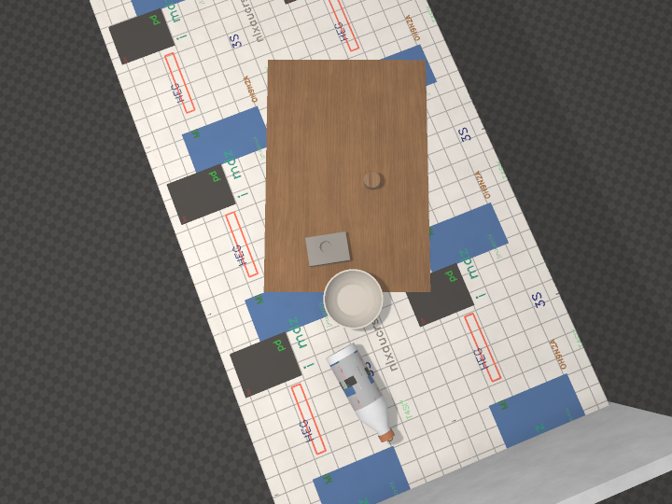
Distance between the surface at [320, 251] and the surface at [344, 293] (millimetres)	98
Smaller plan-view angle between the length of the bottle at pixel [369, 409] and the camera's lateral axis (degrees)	61
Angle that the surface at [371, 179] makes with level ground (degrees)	0
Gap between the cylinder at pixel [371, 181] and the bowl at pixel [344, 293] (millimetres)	172
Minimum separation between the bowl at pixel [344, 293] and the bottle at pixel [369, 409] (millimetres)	26
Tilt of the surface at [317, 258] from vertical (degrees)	90
